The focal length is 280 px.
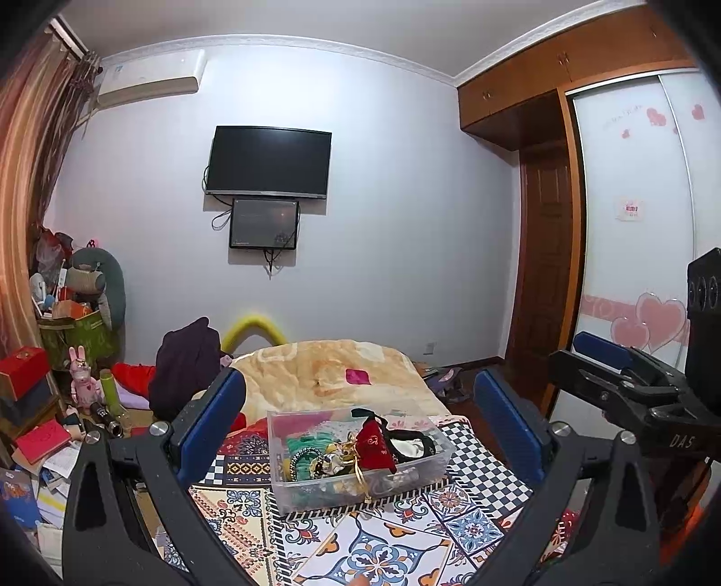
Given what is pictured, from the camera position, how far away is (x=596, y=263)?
101.8 centimetres

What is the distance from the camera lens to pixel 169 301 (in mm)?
1415

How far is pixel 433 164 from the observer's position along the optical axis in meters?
1.864

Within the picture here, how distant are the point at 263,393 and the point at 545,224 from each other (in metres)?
2.306

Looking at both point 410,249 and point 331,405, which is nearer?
point 331,405

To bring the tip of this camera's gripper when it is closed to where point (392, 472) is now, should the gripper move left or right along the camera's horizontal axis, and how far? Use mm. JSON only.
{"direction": "right", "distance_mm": 39}

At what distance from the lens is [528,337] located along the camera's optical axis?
2.064 metres

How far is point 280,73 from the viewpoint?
1393mm

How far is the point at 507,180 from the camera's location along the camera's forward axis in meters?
2.144

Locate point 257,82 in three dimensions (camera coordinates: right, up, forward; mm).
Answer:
(-691, 1384, 1358)

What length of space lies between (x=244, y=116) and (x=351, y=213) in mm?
972

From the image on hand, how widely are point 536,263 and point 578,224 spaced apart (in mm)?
1017

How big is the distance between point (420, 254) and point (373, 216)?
444 mm

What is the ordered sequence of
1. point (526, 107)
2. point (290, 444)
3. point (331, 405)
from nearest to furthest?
point (290, 444), point (331, 405), point (526, 107)

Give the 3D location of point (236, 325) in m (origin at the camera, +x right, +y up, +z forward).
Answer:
(-0.768, -0.212, 1.577)

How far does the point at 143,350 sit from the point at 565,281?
3.052 metres

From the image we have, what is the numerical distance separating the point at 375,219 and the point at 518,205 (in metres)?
1.433

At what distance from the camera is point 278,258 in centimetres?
161.8

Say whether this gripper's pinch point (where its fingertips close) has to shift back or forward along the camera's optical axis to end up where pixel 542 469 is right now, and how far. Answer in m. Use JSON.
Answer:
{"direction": "back", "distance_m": 0.075}

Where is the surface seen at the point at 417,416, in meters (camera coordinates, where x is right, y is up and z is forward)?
(0.099, -0.219, 0.442)

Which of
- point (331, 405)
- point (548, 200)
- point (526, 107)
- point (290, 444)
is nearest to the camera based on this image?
point (290, 444)

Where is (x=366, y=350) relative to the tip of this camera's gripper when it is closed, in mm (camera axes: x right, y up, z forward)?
(21, -193, 920)

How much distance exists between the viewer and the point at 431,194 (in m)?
1.892

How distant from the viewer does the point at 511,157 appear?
2.127m

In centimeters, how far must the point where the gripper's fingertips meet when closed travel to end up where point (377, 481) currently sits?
28.3

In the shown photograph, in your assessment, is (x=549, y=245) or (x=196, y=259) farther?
(x=549, y=245)

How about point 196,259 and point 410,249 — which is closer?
point 196,259
